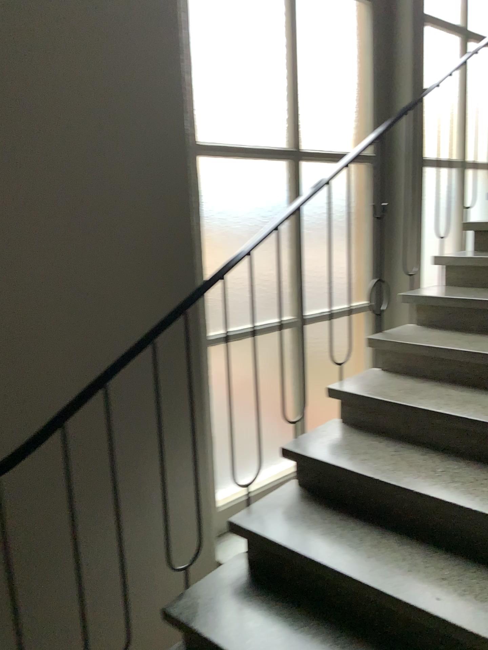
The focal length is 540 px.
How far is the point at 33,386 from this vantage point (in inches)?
68.1

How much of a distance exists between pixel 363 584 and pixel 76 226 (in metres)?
1.40

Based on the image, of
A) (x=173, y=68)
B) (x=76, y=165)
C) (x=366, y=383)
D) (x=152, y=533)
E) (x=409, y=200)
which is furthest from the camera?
(x=409, y=200)

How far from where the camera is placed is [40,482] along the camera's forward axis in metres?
1.78

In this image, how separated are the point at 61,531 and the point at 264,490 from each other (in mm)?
1142

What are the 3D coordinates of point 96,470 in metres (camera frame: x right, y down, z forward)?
(-0.52, 0.54, 1.91)

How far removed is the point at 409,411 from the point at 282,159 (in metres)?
1.33

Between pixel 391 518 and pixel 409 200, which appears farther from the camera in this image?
pixel 409 200

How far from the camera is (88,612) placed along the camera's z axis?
1.95 meters

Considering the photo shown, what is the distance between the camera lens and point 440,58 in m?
3.64

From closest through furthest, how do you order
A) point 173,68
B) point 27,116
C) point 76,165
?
point 27,116, point 76,165, point 173,68

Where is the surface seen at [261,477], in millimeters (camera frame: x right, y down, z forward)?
(95, 806, 2734)

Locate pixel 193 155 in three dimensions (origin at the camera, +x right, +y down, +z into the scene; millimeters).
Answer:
(-188, -617, 2049)

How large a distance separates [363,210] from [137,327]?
1.87m

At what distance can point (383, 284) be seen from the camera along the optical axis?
10.9 ft

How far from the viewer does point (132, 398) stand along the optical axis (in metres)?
1.98

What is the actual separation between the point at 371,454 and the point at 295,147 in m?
1.52

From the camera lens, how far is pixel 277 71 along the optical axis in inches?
103

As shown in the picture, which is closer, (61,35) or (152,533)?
(61,35)

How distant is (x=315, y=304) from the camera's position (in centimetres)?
306

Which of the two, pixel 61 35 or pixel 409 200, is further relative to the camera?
pixel 409 200

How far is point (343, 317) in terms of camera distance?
332cm

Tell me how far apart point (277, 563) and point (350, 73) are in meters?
2.48
